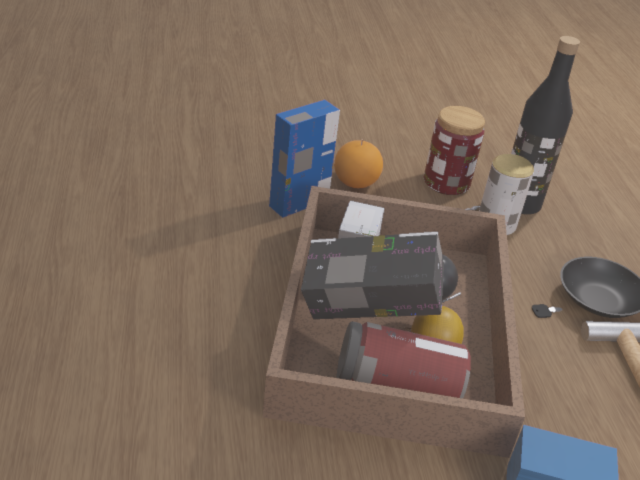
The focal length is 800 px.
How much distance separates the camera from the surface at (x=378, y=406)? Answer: 0.94 metres
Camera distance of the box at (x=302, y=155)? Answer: 1.24 metres
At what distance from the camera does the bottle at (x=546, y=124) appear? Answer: 1.27 metres
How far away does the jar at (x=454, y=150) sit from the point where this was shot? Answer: 1.33 metres
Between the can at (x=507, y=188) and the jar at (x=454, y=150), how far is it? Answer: 0.13 metres
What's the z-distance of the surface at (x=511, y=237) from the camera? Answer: 1.32 metres
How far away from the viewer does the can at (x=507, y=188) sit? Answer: 1.25 metres
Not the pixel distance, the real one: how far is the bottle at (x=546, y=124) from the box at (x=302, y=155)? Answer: 0.39 metres
